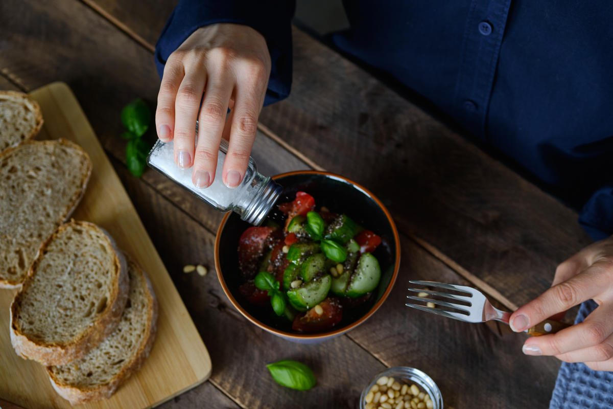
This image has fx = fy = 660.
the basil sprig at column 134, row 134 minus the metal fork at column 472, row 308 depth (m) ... 0.12
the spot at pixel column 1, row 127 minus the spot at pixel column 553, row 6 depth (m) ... 0.14
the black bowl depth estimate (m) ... 0.58
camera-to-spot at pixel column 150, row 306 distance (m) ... 0.58
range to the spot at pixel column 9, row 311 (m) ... 0.60
